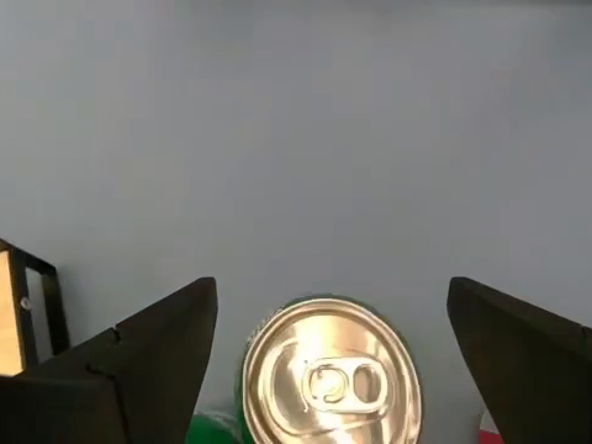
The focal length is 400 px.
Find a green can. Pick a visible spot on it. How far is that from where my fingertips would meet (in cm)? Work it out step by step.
Where the fingertips would meet: at (332, 295), depth ≈ 11.0 cm
Green can: at (328, 382), depth ≈ 11.5 cm
Forward = object depth - fingertip depth = 11.5 - 11.0 = 0.5 cm
Right of the fingertips ≈ -0.1 cm
Down from the fingertips ≈ 2.6 cm
Straight-line distance = sqrt(forward^2 + right^2 + down^2) = sqrt(0.5^2 + (-0.1)^2 + 2.6^2) = 2.6 cm
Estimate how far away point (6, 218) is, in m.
0.288
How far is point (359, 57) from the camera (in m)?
0.332
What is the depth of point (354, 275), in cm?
25.9
